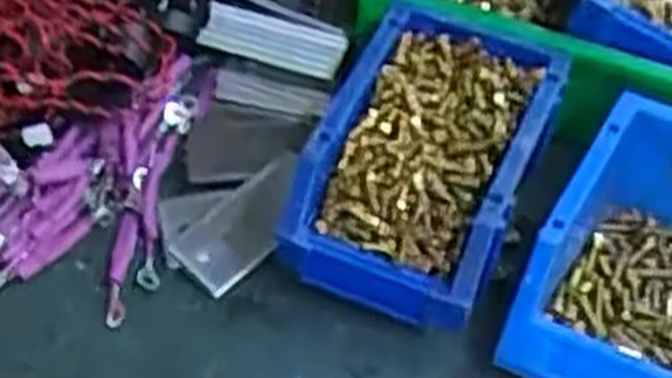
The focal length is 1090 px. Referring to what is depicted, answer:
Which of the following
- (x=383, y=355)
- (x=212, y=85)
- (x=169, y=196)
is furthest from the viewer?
(x=212, y=85)

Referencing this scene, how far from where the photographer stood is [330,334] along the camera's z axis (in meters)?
0.533

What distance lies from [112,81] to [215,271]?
111mm

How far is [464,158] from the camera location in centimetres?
55.5

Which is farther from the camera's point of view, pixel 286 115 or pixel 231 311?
pixel 286 115

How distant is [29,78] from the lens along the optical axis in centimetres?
56.1

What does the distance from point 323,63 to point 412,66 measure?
8.9cm

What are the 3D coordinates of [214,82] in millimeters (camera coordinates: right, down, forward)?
(-72, -63, 645)

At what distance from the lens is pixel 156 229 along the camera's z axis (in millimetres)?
573

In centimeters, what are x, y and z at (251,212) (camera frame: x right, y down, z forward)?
(-4.5, 1.3, 57.3)

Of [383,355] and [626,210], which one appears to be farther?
[626,210]

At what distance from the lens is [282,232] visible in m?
0.531

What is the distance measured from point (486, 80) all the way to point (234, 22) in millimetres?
164

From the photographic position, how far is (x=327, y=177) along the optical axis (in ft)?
1.779

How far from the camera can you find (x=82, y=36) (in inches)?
23.57

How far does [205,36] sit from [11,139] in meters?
0.136

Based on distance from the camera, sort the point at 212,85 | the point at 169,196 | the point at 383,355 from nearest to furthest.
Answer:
the point at 383,355
the point at 169,196
the point at 212,85

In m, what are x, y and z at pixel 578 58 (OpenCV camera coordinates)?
(0.129, -0.070, 0.584)

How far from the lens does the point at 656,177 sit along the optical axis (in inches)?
22.28

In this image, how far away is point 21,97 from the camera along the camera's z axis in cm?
57.3

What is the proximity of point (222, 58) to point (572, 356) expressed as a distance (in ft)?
0.918

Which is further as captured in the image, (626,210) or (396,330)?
(626,210)

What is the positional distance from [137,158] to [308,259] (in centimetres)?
12.2
